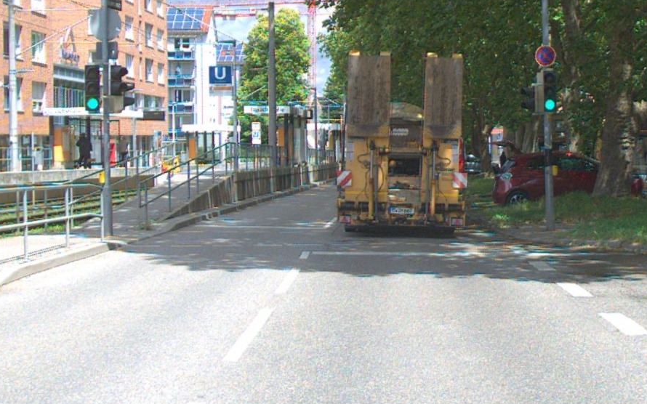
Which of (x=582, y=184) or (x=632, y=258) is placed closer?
(x=632, y=258)

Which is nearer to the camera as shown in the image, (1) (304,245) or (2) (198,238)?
(1) (304,245)

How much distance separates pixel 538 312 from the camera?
11.9 meters

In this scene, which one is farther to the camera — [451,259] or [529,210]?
[529,210]

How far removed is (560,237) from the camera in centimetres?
2180

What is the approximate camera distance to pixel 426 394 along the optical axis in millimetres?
7630

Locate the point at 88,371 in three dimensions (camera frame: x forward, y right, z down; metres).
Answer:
(8.69, -1.69, 1.17)

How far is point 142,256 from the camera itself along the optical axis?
18.2 metres

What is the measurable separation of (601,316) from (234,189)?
983 inches

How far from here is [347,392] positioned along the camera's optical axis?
7.78 metres

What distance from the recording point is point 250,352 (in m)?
9.32

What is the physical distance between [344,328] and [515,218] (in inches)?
645

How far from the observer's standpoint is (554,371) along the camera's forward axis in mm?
8407

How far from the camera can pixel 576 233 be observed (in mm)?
21127

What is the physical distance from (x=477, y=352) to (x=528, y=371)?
947 mm

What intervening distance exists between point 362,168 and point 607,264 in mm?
6852

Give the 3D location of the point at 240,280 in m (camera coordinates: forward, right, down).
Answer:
(14.77, -1.02, 0.93)

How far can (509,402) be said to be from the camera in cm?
742

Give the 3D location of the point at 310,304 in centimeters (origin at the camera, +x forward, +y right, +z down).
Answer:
(1238, -13, 102)

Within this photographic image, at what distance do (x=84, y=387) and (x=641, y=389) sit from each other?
3721 millimetres

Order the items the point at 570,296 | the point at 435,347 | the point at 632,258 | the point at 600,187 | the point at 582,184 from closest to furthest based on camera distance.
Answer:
the point at 435,347 < the point at 570,296 < the point at 632,258 < the point at 600,187 < the point at 582,184

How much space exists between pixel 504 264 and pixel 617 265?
1.64 metres

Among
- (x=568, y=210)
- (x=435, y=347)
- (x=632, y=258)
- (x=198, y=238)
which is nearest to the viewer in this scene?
(x=435, y=347)
